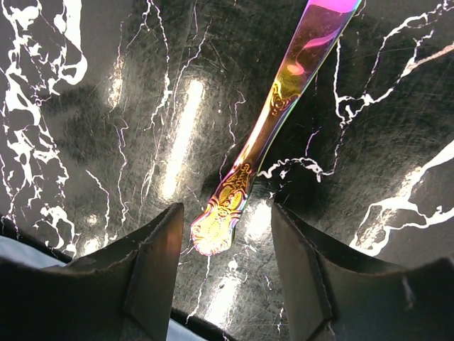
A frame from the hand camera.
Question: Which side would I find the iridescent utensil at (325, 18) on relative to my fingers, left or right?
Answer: right

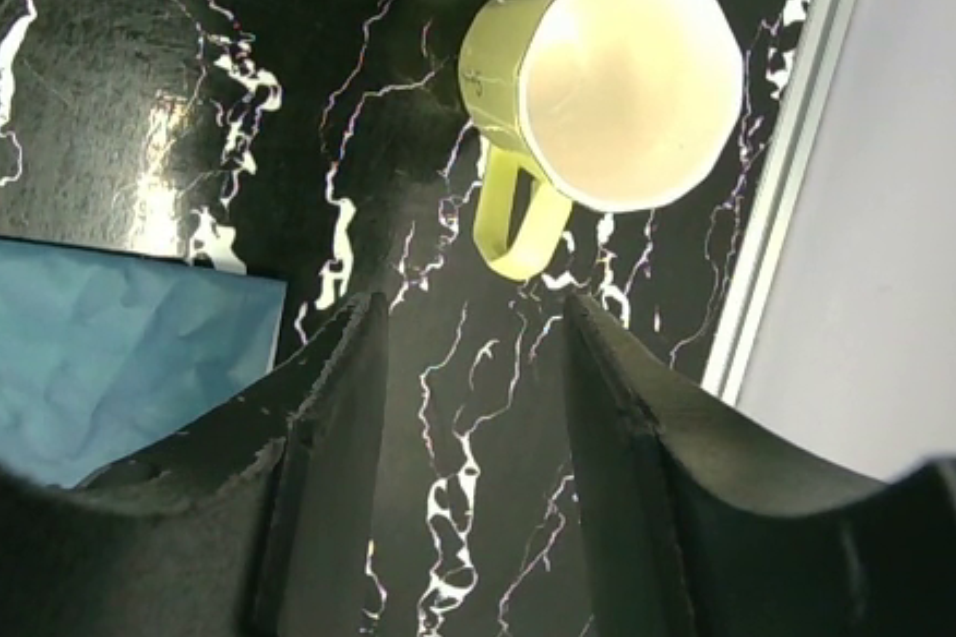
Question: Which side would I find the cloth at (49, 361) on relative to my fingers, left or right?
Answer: left

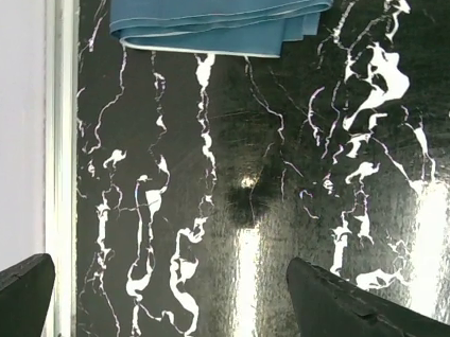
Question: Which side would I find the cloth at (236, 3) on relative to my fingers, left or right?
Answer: right

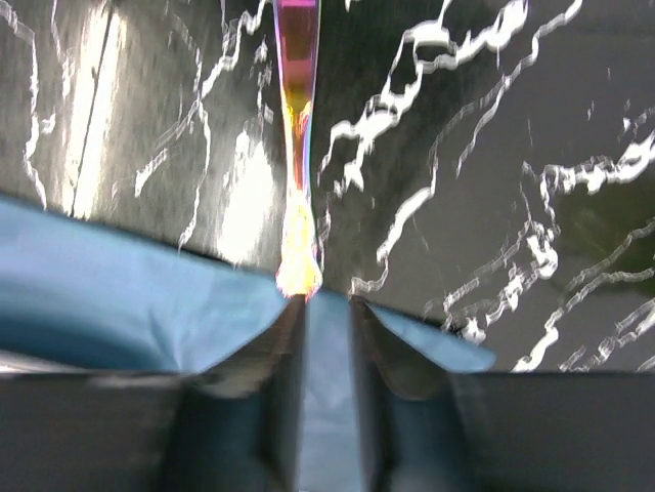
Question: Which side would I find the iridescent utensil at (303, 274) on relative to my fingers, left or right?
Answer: left

